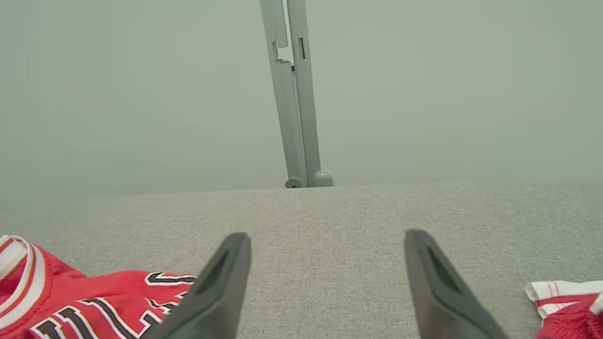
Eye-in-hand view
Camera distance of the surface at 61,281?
The camera is 30.7 cm from the surface at 61,281.
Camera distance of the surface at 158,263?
The camera is 36.8 cm from the surface at 158,263.
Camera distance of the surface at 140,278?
The camera is 30.1 cm from the surface at 140,278.
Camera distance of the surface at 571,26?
The camera is 64.1 cm from the surface at 571,26.
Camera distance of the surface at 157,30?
The camera is 73.3 cm from the surface at 157,30.
